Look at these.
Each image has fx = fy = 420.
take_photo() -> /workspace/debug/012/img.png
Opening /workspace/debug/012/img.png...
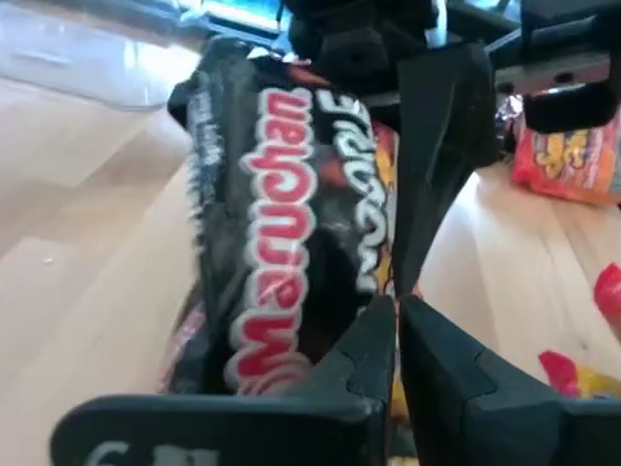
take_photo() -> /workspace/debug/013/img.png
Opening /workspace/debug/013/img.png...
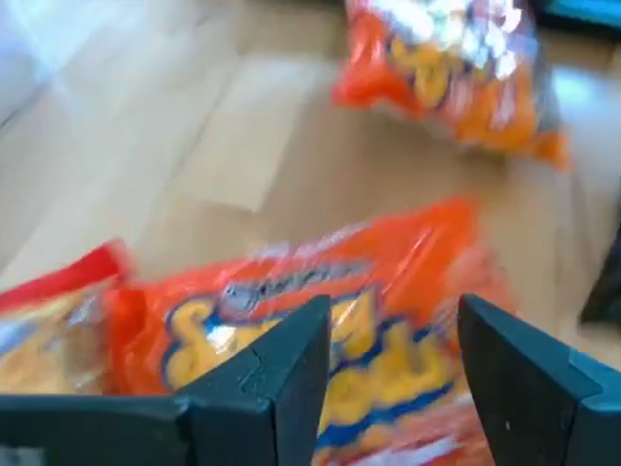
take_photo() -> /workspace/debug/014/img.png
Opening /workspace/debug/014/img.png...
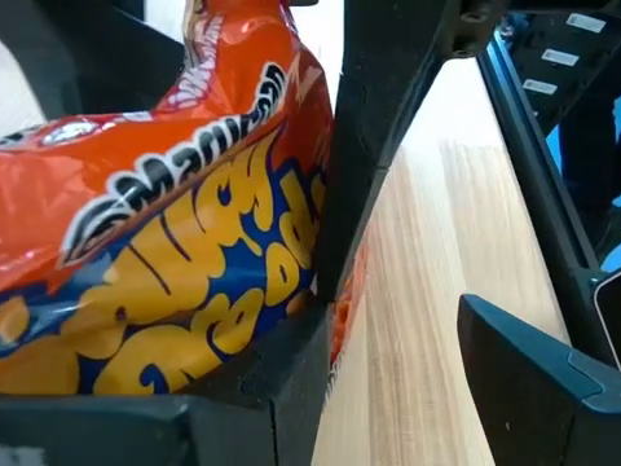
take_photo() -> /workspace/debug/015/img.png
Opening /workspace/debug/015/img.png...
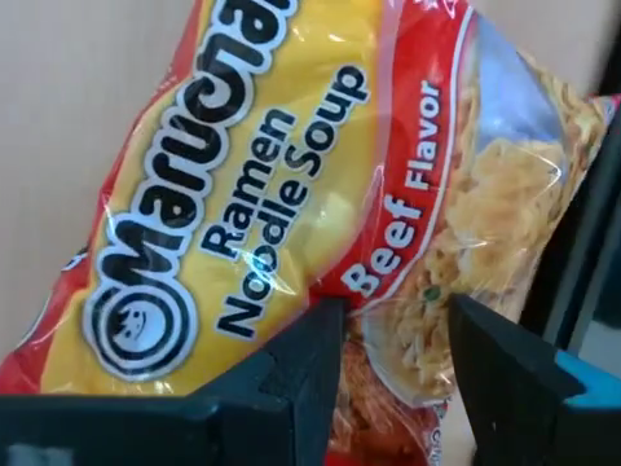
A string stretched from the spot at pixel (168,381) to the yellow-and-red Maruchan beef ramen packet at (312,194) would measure 2.0 inches.
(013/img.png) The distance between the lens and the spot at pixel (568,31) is 10.8 inches.
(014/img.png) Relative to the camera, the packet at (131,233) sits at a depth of 2.7 inches.
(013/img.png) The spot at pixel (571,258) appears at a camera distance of 7.4 inches.
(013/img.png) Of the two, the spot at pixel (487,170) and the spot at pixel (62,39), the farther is the spot at pixel (62,39).
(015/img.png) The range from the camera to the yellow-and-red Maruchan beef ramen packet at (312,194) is 3.6 inches.
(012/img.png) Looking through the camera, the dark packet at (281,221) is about 4.4 inches away.
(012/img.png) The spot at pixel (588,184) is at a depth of 15.4 inches.
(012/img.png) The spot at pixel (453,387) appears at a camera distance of 2.4 inches.
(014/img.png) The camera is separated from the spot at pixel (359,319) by 6.6 inches.
